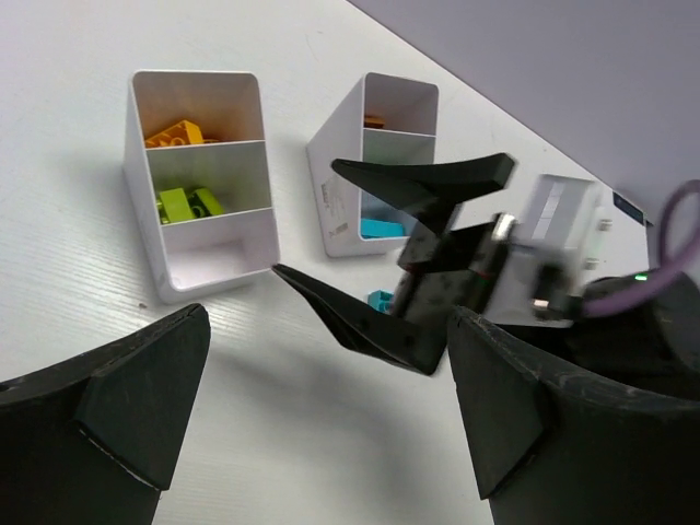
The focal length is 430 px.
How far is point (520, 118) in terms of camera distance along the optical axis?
2.409 feet

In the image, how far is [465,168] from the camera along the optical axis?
0.832 ft

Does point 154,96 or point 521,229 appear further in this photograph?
point 154,96

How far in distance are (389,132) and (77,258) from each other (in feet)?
1.001

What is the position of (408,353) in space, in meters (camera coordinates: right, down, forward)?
(0.034, 0.044, 0.218)

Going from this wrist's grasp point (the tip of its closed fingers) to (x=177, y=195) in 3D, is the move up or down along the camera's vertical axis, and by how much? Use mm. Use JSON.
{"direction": "up", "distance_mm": 75}

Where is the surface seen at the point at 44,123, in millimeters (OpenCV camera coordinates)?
(-263, -127, 375)

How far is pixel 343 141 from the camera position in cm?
43.1

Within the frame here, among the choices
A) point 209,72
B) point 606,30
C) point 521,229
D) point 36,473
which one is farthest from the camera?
point 606,30

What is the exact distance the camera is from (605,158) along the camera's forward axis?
78.0 centimetres

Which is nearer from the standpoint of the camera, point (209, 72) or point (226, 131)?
point (209, 72)

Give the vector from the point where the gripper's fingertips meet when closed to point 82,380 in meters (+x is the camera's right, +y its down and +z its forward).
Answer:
(-0.044, 0.005, -0.068)

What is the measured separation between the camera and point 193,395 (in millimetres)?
135

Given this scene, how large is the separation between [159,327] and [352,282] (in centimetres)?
38.1

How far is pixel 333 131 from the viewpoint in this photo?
0.447m

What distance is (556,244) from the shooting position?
6.86 inches

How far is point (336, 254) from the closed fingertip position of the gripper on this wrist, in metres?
0.329

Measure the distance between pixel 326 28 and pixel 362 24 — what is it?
0.217 ft

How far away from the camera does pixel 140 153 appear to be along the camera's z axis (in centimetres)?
30.6

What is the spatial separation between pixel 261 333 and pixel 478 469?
1.093 feet

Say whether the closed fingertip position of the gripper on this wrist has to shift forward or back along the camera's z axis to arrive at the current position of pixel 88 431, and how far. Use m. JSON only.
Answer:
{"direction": "back", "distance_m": 0.069}

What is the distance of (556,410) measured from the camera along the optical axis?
72 millimetres

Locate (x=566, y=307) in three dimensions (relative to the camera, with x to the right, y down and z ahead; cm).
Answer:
(9.5, 1.8, 18.1)

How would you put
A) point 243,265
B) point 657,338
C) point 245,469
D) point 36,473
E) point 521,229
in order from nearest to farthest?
1. point 36,473
2. point 521,229
3. point 657,338
4. point 245,469
5. point 243,265

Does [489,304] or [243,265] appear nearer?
[489,304]

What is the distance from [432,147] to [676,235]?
2.384 feet

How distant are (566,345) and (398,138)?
266mm
